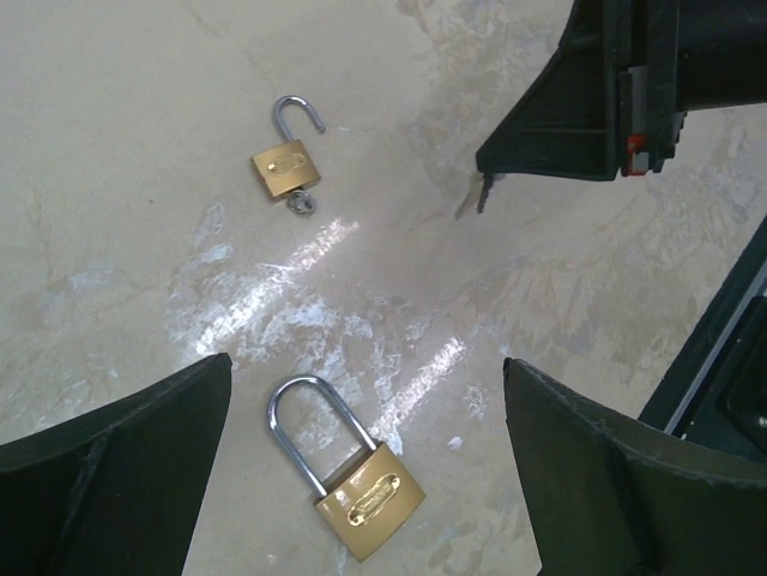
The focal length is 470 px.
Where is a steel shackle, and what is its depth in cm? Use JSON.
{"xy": [333, 399], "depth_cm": 30.0}
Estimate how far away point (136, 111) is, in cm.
29.7
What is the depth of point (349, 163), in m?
0.337
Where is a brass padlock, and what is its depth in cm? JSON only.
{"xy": [372, 503], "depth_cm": 28.3}
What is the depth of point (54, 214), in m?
0.271
